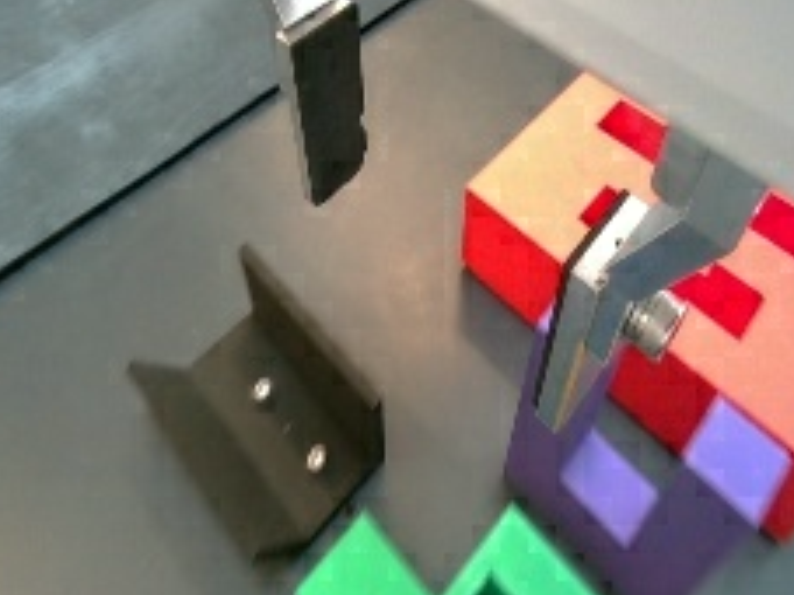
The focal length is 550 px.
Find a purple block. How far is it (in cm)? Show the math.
Location: (729, 453)
Endpoints: (715, 486), (761, 433)
Span in the image = √((761 − 715)² + (486 − 433)²) = 70 px
Real span ≈ 2.7 cm
Distance from the camera = focal length × real span ÷ span in the image = 550 × 2.7 ÷ 70 = 21.2 cm
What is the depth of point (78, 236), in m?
0.400
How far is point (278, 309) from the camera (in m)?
0.314
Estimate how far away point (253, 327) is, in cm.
35.3
